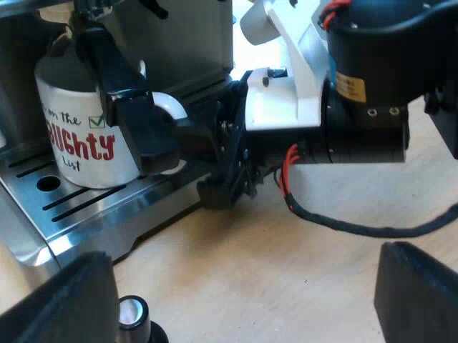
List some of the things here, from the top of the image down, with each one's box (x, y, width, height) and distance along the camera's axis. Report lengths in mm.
silver espresso machine: [0, 0, 233, 286]; 341 mm
black cylindrical object: [327, 0, 131, 110]; 237 mm
black cylindrical object: [322, 81, 87, 82]; 287 mm
black cylindrical object: [117, 295, 37, 48]; 277 mm

